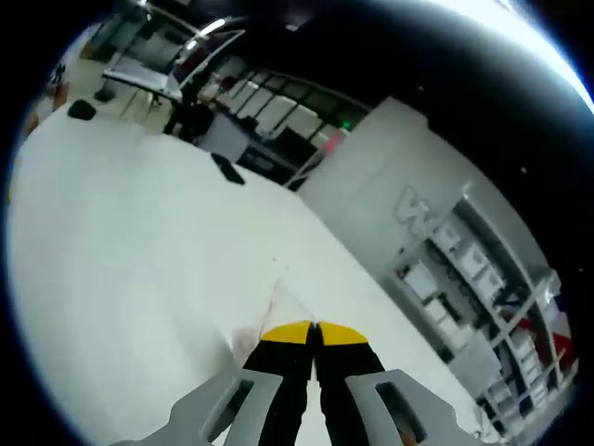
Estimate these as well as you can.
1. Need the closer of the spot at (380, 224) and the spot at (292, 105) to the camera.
The spot at (380, 224) is closer to the camera.
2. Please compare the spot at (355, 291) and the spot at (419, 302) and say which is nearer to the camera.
The spot at (355, 291), I think.
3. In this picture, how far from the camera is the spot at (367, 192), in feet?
Maybe 8.4 feet.
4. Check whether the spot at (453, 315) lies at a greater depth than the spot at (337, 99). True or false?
False
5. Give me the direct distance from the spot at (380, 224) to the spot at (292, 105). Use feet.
It's about 11.1 feet.
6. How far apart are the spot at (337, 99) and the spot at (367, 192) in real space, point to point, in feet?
roughly 7.8 feet
